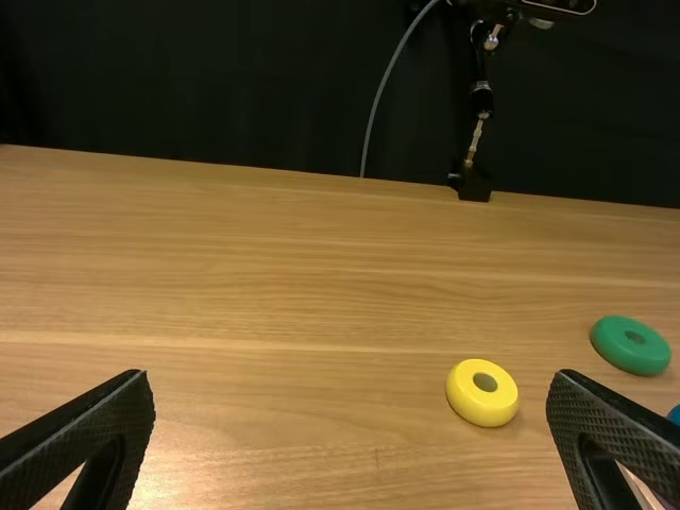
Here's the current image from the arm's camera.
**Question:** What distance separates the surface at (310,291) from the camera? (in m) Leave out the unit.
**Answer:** 0.371

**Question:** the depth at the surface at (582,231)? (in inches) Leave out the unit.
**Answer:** 22.3

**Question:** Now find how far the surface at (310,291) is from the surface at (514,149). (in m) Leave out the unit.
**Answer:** 0.494

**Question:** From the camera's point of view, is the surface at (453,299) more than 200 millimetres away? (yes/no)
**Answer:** Yes

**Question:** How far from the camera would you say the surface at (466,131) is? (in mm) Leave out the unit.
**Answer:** 659

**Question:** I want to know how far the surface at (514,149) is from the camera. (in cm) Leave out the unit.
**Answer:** 69.0

